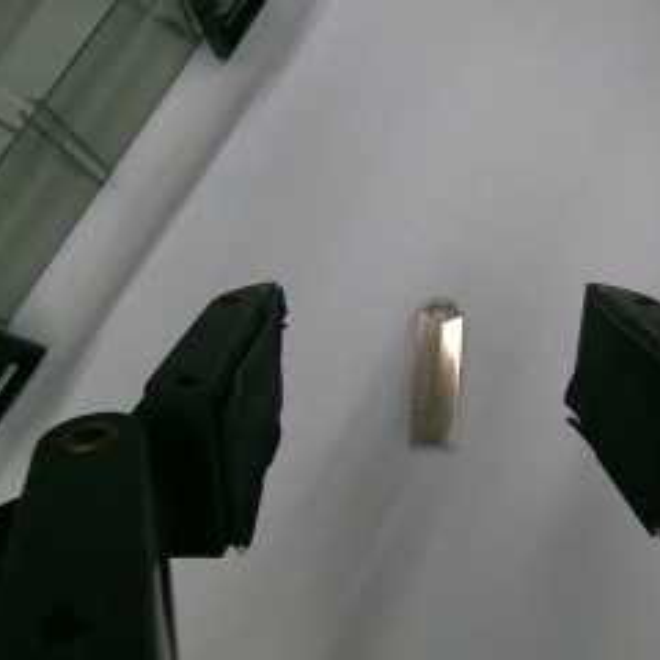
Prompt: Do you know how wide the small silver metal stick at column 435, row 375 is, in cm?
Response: My estimate is 1.3 centimetres.

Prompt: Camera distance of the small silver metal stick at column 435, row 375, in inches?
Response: About 6.2 inches.

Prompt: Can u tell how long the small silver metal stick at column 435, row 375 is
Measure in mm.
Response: 38 millimetres end to end.

